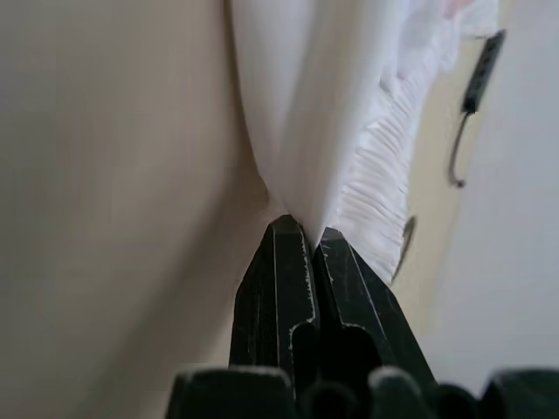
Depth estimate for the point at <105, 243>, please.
7.1 centimeters
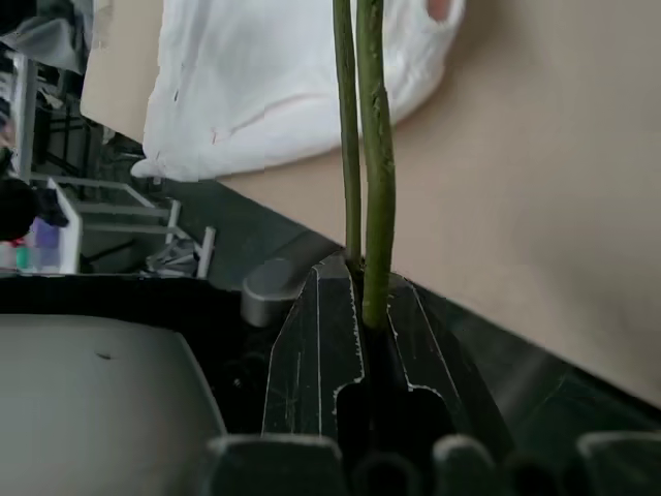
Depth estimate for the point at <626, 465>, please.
4.4 centimeters
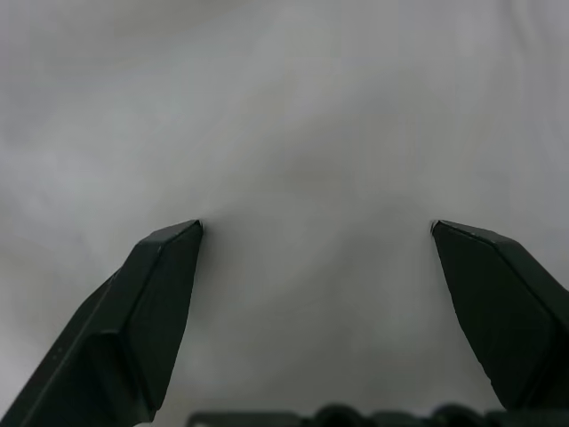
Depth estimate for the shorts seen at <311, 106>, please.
10.1 centimeters
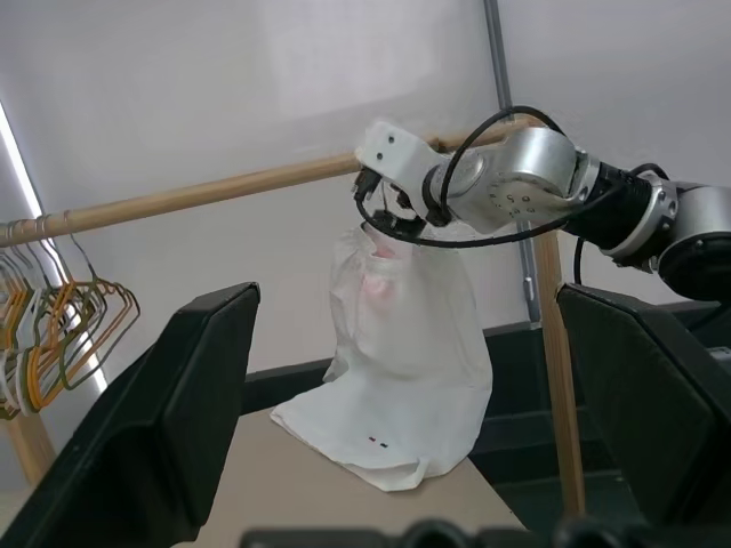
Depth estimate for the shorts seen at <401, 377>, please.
61.3 centimeters
